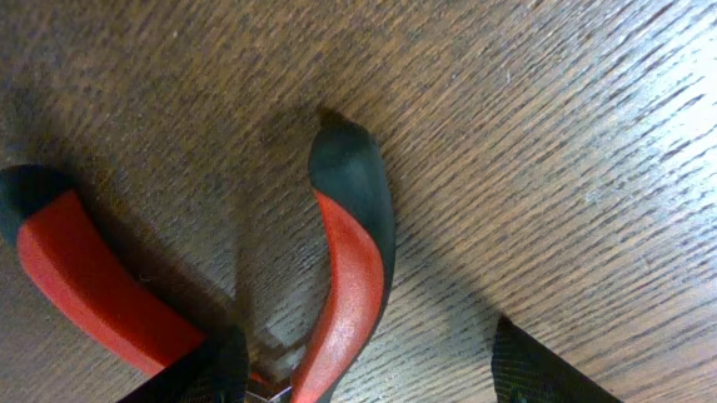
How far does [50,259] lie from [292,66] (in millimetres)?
60

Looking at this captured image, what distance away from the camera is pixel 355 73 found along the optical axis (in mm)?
67

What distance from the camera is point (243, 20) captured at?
0.211ft

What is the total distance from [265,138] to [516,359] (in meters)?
0.065

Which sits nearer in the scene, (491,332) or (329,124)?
(329,124)

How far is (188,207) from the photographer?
83 millimetres

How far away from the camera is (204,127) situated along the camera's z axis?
0.242ft

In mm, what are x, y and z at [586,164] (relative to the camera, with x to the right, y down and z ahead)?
(41, -7, 71)

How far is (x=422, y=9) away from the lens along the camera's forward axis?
0.200ft

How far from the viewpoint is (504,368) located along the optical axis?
88 mm

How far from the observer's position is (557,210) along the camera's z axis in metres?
0.077

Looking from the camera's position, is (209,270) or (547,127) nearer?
(547,127)

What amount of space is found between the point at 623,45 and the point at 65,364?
0.152 metres

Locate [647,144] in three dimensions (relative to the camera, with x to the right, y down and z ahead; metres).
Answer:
(0.050, -0.010, 0.068)

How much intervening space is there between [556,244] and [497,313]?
0.022 metres

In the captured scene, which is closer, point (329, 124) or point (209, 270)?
point (329, 124)

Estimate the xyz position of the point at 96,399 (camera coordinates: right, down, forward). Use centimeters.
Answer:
(-7.9, 6.0, 12.4)

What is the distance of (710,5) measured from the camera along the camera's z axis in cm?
5.7

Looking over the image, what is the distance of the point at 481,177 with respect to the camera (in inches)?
2.94

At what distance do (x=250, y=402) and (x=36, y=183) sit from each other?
0.072 meters

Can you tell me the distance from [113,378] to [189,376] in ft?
0.217
